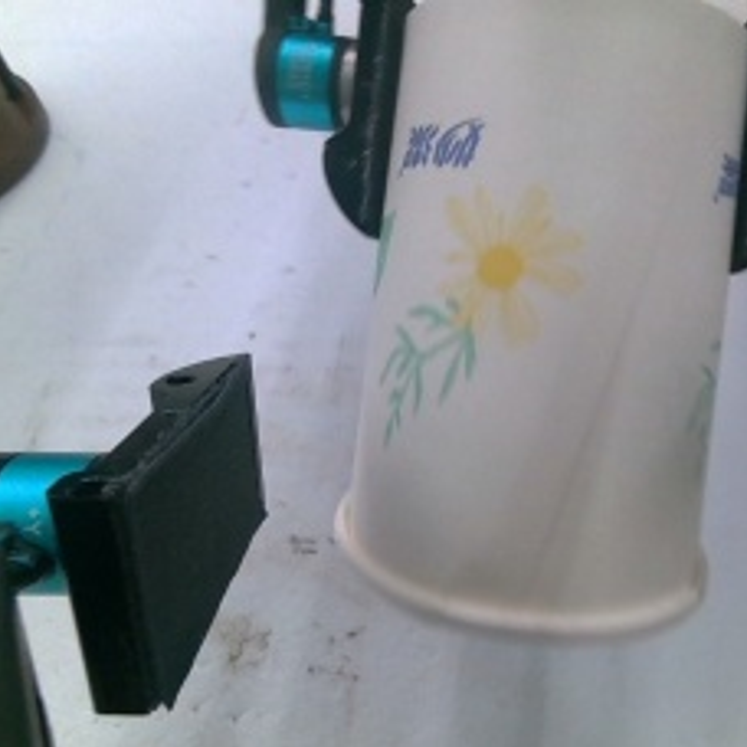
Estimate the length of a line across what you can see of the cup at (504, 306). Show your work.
Physical span ≈ 5.2 cm
Opposite edges: (376, 295), (721, 327)
Span in pixels = √((721 − 376)² + (327 − 295)²) = 346 px
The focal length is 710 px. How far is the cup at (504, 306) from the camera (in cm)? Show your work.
Distance from the camera = focal length × physical span ÷ span in pixels = 710 × 5.2 ÷ 346 = 10.7 cm
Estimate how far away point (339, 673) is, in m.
0.188
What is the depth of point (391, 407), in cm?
10.7
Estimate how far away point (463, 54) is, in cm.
10.0
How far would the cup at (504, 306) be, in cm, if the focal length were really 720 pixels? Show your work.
Distance from the camera = focal length × physical span ÷ span in pixels = 720 × 5.2 ÷ 346 = 10.8 cm
